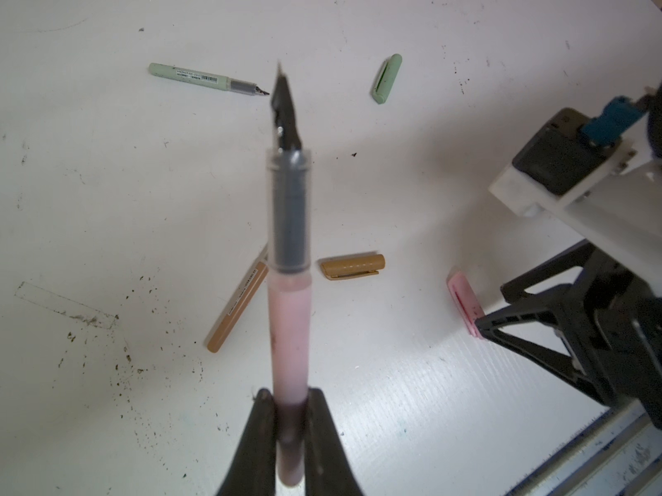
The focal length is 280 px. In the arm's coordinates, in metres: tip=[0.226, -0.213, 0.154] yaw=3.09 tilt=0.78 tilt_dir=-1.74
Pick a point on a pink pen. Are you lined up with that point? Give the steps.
Pink pen: at (288, 325)
Spot straight below the gripper: (291, 403)
Offset right in the picture ≈ -0.004 m
Offset up in the picture ≈ 0.023 m
Picture right, in the arm's axes = (cos(yaw), sin(yaw)) = (cos(3.09), sin(3.09)) = (-0.999, 0.052)
Picture up, in the arm's axes = (-sin(yaw), cos(yaw)) = (-0.052, -0.999)
Move = offset right * picture right + offset up * picture up = -0.004 * (-0.999, 0.052) + 0.023 * (-0.052, -0.999) = (0.003, -0.023) m
Goal = tip + move = (0.226, -0.213) + (0.003, -0.023) = (0.229, -0.236) m
Length of the move = sqrt(0.003^2 + (-0.023)^2) = 0.023 m
Lined up (within 0.02 m)? 0.023 >= 0.02, so no
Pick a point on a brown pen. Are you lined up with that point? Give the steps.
Brown pen: at (238, 309)
Spot straight below the gripper: (291, 403)
Offset right in the picture ≈ -0.028 m
Offset up in the picture ≈ 0.043 m
Picture right, in the arm's axes = (cos(yaw), sin(yaw)) = (cos(3.09), sin(3.09)) = (-0.999, 0.052)
Picture up, in the arm's axes = (-sin(yaw), cos(yaw)) = (-0.052, -0.999)
Move = offset right * picture right + offset up * picture up = -0.028 * (-0.999, 0.052) + 0.043 * (-0.052, -0.999) = (0.026, -0.044) m
Goal = tip + move = (0.226, -0.213) + (0.026, -0.044) = (0.252, -0.257) m
Length of the move = sqrt(0.026^2 + (-0.044)^2) = 0.051 m
Lined up (within 0.02 m)? 0.051 >= 0.02, so no
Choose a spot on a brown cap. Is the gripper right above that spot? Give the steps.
Brown cap: at (352, 267)
Spot straight below the gripper: (291, 403)
Offset right in the picture ≈ 0.069 m
Offset up in the picture ≈ 0.077 m
Picture right, in the arm's axes = (cos(yaw), sin(yaw)) = (cos(3.09), sin(3.09)) = (-0.999, 0.052)
Picture up, in the arm's axes = (-sin(yaw), cos(yaw)) = (-0.052, -0.999)
Move = offset right * picture right + offset up * picture up = 0.069 * (-0.999, 0.052) + 0.077 * (-0.052, -0.999) = (-0.073, -0.073) m
Goal = tip + move = (0.226, -0.213) + (-0.073, -0.073) = (0.153, -0.286) m
Length of the move = sqrt((-0.073)^2 + (-0.073)^2) = 0.103 m
Lined up (within 0.02 m)? 0.103 >= 0.02, so no
